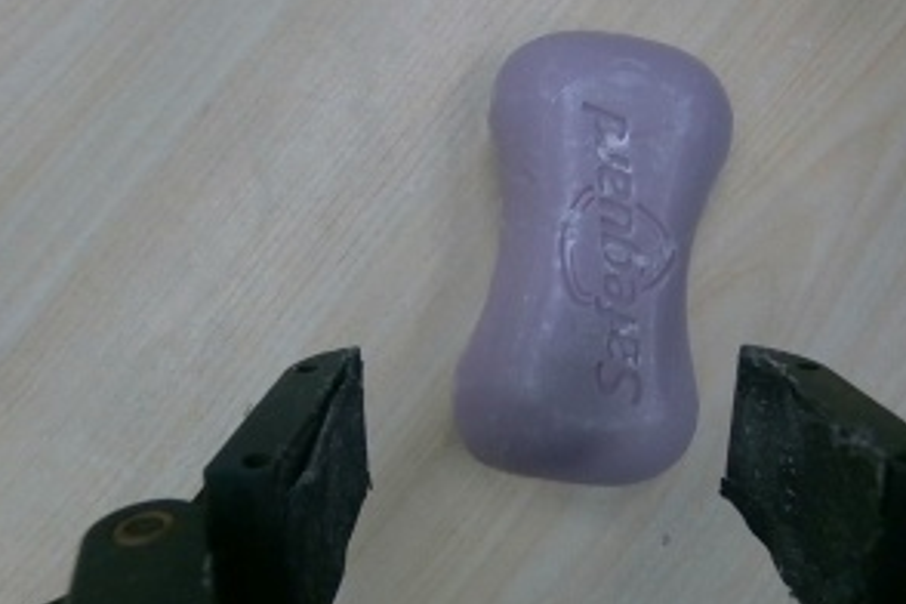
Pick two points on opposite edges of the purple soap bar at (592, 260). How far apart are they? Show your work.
Real size ≈ 8.8 cm
Edge pixels: (567, 480), (619, 36)
Size in pixels = √((619 - 567)² + (480 - 36)²) = 447 px
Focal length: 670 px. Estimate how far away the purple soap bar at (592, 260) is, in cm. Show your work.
Depth = focal length · real size / size in pixels = 670 · 8.8 / 447 = 13.2 cm
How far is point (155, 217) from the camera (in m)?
0.152
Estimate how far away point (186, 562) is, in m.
0.062
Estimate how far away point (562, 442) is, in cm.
13.0
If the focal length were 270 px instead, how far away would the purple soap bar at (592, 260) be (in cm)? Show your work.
Depth = focal length · real size / size in pixels = 270 · 8.8 / 447 = 5.3 cm
